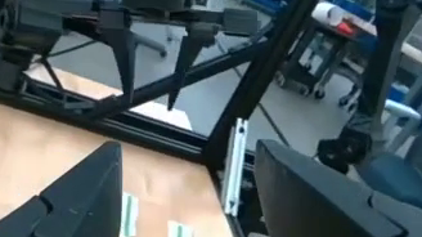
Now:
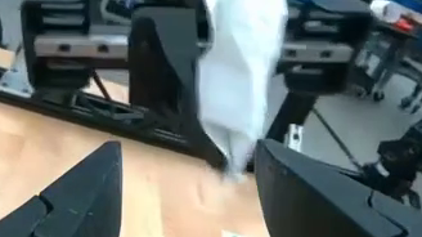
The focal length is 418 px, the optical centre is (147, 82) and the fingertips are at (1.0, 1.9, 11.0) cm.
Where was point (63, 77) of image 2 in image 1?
[15, 63]
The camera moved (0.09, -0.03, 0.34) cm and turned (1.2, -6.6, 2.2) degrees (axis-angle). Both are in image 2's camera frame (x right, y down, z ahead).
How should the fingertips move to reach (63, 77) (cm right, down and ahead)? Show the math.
In image 1: (15, 63)
Lens distortion: small
Without the rotation = (15, 63) rotated by (-1.2, 6.6, -2.2) degrees = (66, 76)
Shift in x = 66 - 63 = 3 px, too small to triangulate
Depth by eye ~ 23.3 cm
Right of the camera = (x - centre x) * depth / focal length = (63 - 147) * 23.3 / 418 = -4.7 cm
Down from the camera = (y - centre y) * depth / focal length = (77 - 82) * 23.3 / 418 = -0.3 cm
Offset = (right, down, depth) - fingertips = (-4.7, -0.3, 23.3) - (1.0, 1.9, 11.0) = (-5.7, -2.2, 12.3) cm
Would the fingertips close on that exact spot? no
